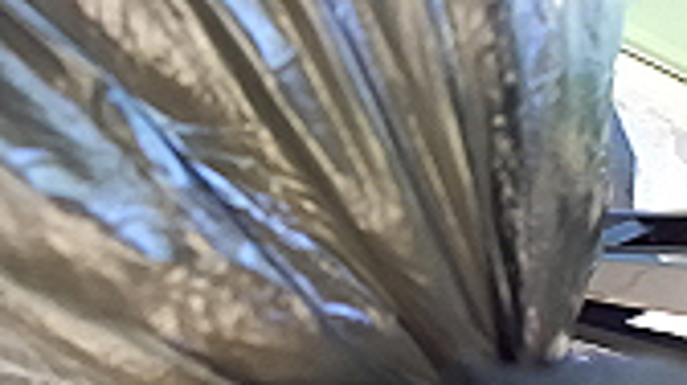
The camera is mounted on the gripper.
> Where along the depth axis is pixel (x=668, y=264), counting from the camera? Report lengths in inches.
8.5
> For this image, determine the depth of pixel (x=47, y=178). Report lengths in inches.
3.7
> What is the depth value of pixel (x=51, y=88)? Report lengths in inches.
3.7
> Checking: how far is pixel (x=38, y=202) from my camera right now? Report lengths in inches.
3.7
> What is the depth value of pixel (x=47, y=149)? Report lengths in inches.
3.7
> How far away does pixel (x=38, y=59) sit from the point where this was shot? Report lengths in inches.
3.7
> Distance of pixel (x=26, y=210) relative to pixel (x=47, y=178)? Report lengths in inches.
0.4
